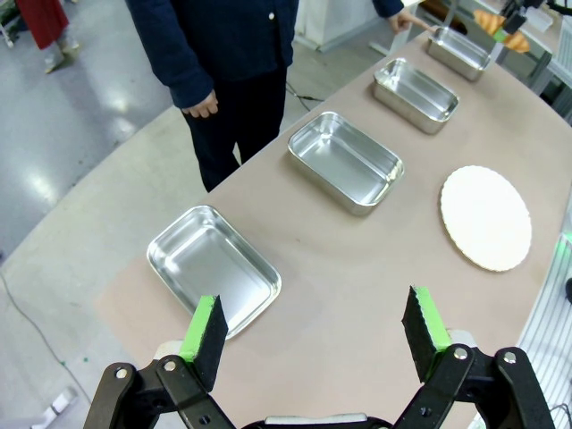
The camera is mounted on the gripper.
Camera-to-pixel (231, 196) range? Reply in plain English.

Pixel (231, 196) has a depth from the camera of 1.8 feet.

What's the as-the-crow-flies distance from pixel (349, 21) to pixel (339, 34)? Reply in plain English.

Pixel (339, 34) lies at a distance from pixel (349, 21) of about 0.5 feet.

Which is the far one, pixel (171, 199) or pixel (302, 44)? Reply in plain English.

Of pixel (171, 199) and pixel (302, 44), the one farther from the camera is pixel (302, 44).

